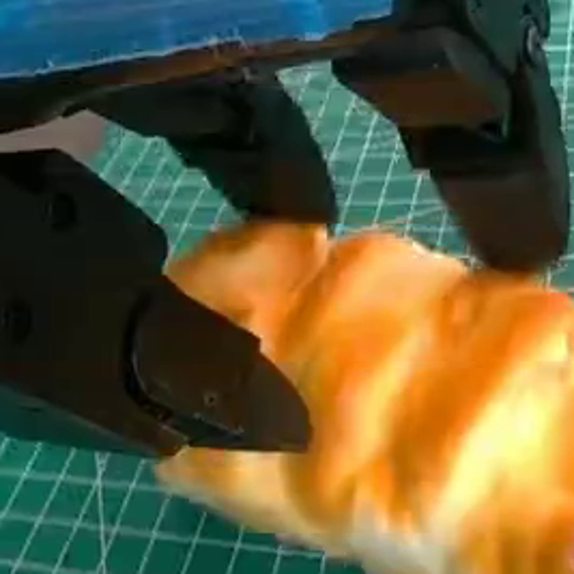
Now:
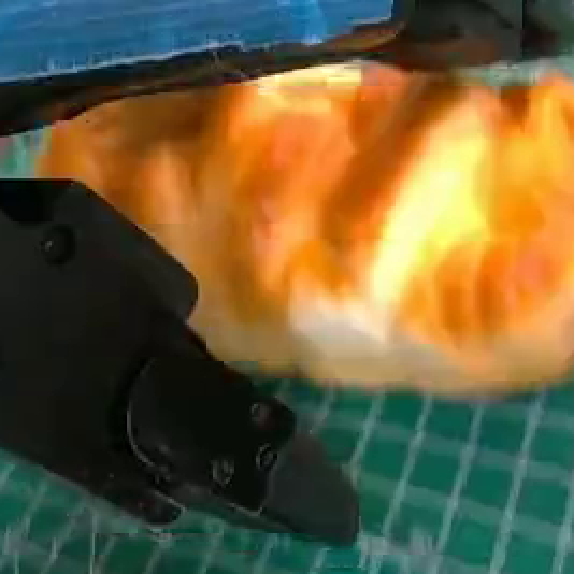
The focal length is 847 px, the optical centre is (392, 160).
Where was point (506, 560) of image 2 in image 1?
out of view
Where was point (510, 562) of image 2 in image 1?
out of view
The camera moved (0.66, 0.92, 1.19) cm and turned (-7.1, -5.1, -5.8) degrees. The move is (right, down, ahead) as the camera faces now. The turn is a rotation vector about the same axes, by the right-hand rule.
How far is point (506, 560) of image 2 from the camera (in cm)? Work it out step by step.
Same point in image 1: out of view, so can't triangulate
Depth by eye ≈ 13.6 cm
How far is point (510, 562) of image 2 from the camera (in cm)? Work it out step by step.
Same point in image 1: out of view, so can't triangulate
Depth by eye ≈ 13.6 cm
